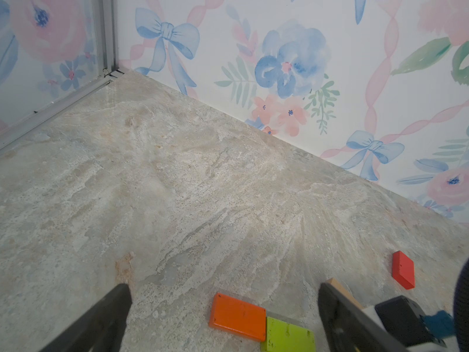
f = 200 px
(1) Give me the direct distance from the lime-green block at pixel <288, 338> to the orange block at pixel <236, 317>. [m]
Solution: Estimated: 0.064 m.
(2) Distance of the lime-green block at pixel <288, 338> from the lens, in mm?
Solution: 215 mm from the camera.
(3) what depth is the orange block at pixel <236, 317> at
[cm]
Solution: 21.0 cm.
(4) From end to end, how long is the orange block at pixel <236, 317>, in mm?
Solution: 63 mm end to end.
